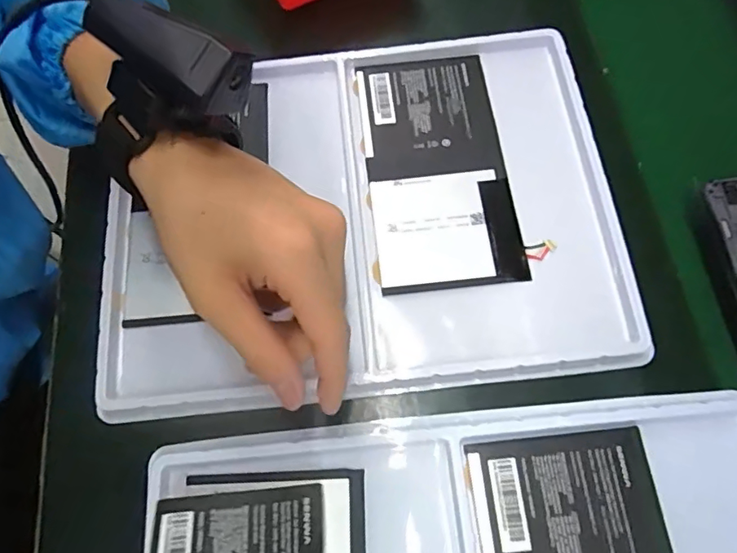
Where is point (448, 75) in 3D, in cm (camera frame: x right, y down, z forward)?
(5.7, -14.4, 37.5)

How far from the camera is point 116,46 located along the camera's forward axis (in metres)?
0.226

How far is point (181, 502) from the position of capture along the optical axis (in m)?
0.252

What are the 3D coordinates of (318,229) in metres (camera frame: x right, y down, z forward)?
(-0.022, -0.020, 0.225)

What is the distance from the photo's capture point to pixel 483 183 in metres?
0.344

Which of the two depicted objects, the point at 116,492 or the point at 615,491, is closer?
the point at 615,491

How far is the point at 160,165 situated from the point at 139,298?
118 mm

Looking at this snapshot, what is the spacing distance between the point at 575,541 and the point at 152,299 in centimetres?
27.1

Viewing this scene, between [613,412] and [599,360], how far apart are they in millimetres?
33

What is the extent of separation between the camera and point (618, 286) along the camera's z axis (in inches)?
12.35

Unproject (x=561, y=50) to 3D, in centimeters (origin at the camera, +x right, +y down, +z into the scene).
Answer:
(13.7, -16.0, 37.2)

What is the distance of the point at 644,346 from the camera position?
30.0 cm

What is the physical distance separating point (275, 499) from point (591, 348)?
190mm

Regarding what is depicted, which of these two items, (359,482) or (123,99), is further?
(359,482)

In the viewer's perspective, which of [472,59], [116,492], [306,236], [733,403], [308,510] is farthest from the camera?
[472,59]

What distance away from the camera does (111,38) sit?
0.226 metres

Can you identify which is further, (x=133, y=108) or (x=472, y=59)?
(x=472, y=59)

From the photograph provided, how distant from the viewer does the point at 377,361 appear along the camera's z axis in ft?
0.997

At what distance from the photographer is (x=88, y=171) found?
35.0 cm

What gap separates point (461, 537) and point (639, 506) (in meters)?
0.091

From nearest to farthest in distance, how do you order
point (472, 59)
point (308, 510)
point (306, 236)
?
point (306, 236) → point (308, 510) → point (472, 59)

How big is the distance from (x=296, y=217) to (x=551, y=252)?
17.8cm

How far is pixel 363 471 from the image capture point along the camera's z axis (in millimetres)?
277
